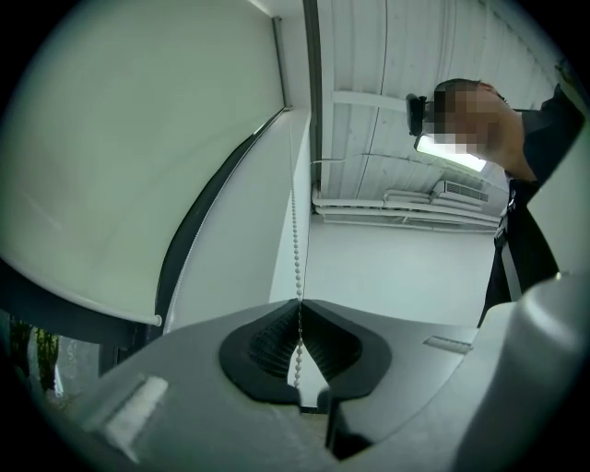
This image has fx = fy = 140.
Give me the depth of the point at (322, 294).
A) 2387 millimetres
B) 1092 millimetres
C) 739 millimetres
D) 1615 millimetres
D
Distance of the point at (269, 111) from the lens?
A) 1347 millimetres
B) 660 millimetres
B
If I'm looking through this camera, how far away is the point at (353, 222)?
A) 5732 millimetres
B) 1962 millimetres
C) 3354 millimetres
B
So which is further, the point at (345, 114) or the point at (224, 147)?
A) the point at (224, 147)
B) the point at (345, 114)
B
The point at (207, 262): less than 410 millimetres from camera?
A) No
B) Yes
B
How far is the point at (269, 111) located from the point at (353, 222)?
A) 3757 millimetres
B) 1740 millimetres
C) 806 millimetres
B
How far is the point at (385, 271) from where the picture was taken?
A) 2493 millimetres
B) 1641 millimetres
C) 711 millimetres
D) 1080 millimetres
B
